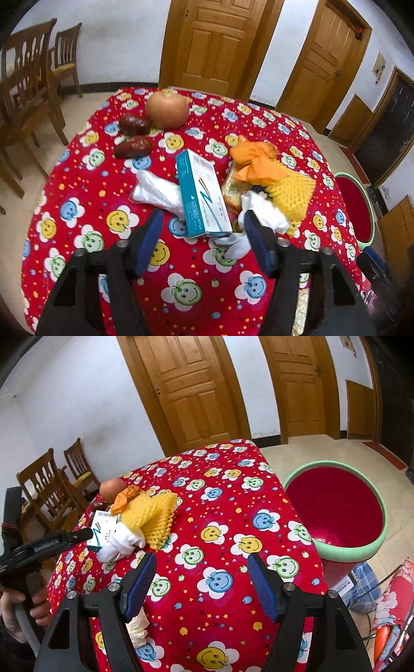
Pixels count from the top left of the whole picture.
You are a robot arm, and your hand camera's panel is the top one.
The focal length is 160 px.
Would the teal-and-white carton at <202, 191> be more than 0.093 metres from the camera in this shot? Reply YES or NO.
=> YES
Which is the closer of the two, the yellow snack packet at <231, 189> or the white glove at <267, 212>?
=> The white glove
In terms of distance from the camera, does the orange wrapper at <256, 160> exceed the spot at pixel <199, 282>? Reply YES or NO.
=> YES
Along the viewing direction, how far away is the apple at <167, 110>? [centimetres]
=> 23.3 centimetres
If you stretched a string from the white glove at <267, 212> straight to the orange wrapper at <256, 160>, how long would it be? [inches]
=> 2.2 inches
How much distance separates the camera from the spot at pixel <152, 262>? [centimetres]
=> 13.1 centimetres
